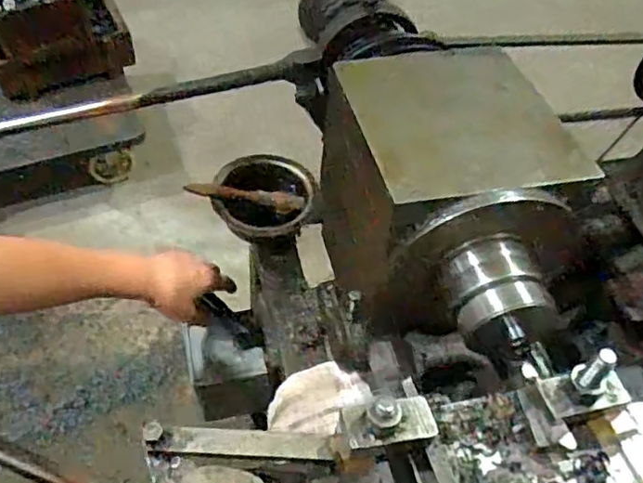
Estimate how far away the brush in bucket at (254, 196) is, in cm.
76.5
